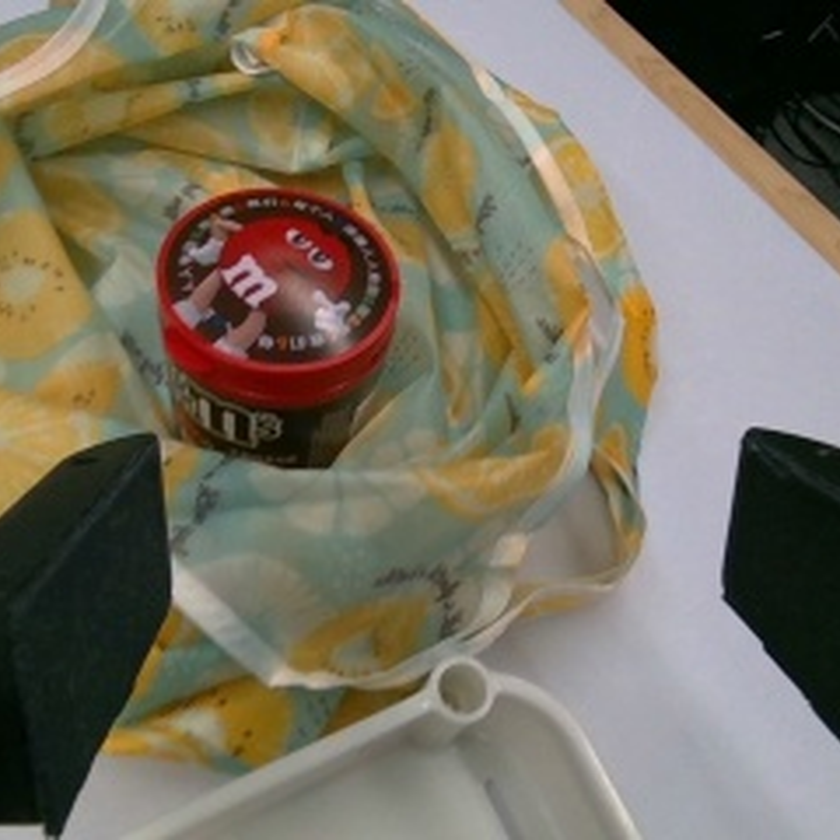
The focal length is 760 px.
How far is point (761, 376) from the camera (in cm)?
31.6
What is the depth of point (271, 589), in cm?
17.5
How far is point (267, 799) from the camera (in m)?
0.186
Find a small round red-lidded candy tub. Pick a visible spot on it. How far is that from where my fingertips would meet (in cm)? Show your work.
Where the fingertips would meet: pixel (443, 464), depth: about 11.2 cm
Small round red-lidded candy tub: pixel (278, 285), depth: about 19.5 cm
Forward = object depth - fingertip depth = 19.5 - 11.2 = 8.3 cm
Right of the fingertips: about -3.6 cm
Down from the fingertips: about -4.1 cm
Total distance = sqrt(forward^2 + right^2 + down^2) = sqrt(8.3^2 + (-3.6)^2 + (-4.1)^2) = 9.9 cm
